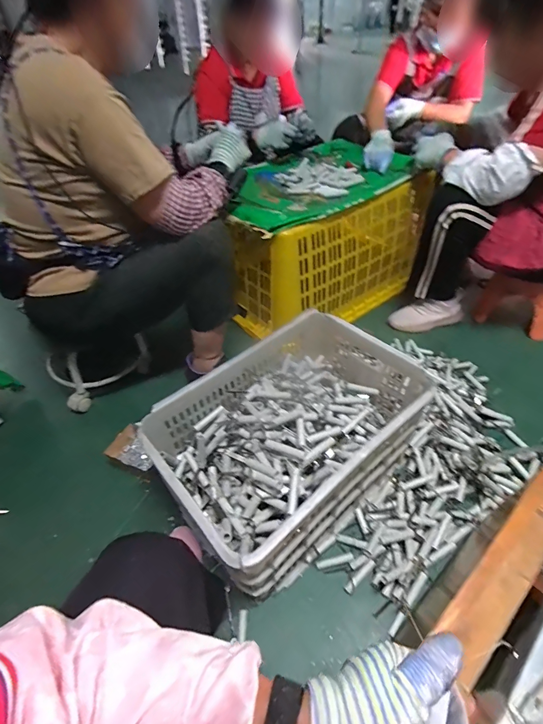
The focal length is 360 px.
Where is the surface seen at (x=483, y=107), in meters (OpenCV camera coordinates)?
(0.858, -1.029, 1.464)

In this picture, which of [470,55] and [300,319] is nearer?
[300,319]

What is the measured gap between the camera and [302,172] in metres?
1.243

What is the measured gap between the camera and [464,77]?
1450 millimetres

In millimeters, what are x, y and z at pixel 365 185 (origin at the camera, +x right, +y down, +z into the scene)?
(313, -585, 1198)

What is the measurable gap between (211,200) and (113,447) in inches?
26.27

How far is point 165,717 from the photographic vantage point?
0.249 m

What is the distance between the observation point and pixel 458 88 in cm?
147.7

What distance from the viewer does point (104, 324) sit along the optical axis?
925 mm

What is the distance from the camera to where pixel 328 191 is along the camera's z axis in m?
1.151

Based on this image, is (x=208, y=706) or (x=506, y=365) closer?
(x=208, y=706)

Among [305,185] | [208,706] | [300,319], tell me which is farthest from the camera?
[305,185]

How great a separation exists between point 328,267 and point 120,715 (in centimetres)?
108.0

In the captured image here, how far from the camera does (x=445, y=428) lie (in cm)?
89.9

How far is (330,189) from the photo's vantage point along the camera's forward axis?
3.810 feet

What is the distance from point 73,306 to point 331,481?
0.731 metres

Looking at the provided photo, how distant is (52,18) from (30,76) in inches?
6.35

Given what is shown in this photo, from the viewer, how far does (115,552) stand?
385 millimetres

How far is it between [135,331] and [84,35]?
644 mm

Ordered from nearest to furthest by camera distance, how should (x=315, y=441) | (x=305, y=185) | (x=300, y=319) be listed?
(x=315, y=441), (x=300, y=319), (x=305, y=185)

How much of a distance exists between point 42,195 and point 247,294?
0.623m

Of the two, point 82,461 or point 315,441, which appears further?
point 82,461

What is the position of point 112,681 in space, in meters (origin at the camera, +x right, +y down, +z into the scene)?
(-0.113, 0.228, 0.258)
